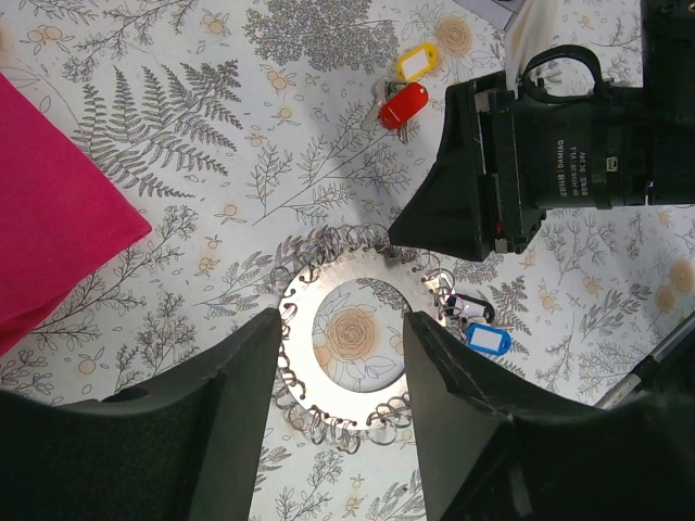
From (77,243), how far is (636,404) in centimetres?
28.5

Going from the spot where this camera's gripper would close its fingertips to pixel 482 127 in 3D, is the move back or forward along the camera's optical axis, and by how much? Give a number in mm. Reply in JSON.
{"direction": "forward", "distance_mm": 72}

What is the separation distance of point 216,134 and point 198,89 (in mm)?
35

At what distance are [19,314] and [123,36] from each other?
0.20m

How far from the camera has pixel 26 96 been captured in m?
0.26

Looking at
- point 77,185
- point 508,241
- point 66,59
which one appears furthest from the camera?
point 66,59

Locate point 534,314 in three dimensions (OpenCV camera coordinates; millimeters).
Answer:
(167, 44, 381)

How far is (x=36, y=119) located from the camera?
0.822 ft

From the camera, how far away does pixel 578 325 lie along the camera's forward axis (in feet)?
1.30

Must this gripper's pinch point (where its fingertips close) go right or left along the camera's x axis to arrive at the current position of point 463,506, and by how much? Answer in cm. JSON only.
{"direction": "right", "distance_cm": 2.4}

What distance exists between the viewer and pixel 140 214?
0.28m

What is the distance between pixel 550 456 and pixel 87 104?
12.85 inches

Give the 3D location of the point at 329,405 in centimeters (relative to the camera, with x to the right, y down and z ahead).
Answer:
(-1.5, 10.1, 30.7)

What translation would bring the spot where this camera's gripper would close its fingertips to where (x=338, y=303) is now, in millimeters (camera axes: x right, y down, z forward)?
(-5, 9, 169)

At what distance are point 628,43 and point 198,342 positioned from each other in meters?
0.55

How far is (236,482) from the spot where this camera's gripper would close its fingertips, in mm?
68

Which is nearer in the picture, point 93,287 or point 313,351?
point 93,287

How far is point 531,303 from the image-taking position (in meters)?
0.38

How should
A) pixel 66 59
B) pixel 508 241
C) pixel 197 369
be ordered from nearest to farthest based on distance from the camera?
pixel 197 369, pixel 508 241, pixel 66 59

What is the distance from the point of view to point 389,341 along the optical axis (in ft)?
1.08

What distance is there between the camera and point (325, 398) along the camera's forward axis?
30.6 cm

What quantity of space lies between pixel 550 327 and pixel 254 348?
0.35 m

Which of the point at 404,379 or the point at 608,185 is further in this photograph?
the point at 404,379

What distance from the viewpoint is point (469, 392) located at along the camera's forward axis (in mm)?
77

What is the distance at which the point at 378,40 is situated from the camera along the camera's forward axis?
14.09 inches

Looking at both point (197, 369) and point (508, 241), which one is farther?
point (508, 241)

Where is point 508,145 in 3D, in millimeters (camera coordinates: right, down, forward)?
(80, -60, 211)
